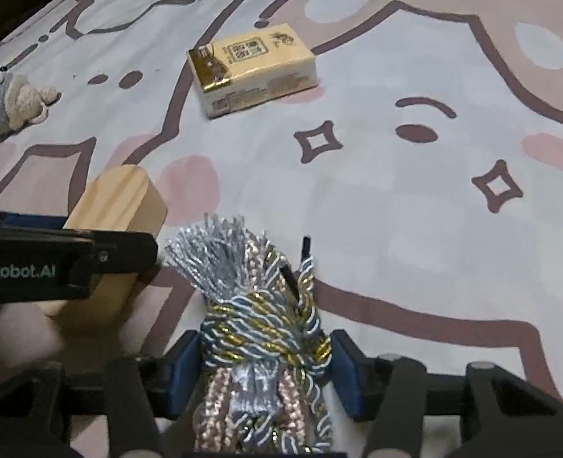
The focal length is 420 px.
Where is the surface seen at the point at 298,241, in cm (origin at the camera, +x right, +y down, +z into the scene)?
(0.8, 0.6, 19.9)

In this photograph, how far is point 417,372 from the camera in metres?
0.087

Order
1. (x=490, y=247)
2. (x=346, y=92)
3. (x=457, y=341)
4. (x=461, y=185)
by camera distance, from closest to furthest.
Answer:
(x=457, y=341) → (x=490, y=247) → (x=461, y=185) → (x=346, y=92)

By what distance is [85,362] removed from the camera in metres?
0.175

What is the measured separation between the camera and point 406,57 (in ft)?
0.860

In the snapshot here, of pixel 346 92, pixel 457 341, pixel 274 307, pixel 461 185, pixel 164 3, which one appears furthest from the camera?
pixel 164 3

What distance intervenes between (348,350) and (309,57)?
7.49 inches

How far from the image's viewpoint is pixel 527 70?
0.780ft

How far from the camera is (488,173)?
7.91 inches

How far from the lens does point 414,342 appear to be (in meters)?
0.159

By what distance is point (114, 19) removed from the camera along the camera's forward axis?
0.379 m

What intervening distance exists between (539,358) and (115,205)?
20.0cm

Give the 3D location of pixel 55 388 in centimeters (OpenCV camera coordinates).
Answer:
(-4.6, 3.3, 7.4)

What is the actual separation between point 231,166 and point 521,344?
171 millimetres

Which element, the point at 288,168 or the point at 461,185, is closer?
the point at 461,185

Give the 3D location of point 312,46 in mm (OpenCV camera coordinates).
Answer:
(23, -131, 285)

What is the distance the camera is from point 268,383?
11.5 centimetres

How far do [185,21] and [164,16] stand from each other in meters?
0.035

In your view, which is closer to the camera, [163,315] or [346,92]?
[163,315]

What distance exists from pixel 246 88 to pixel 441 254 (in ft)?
0.491

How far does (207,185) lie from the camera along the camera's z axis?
0.226m

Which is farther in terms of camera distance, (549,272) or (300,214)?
(300,214)

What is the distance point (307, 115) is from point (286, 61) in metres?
0.037
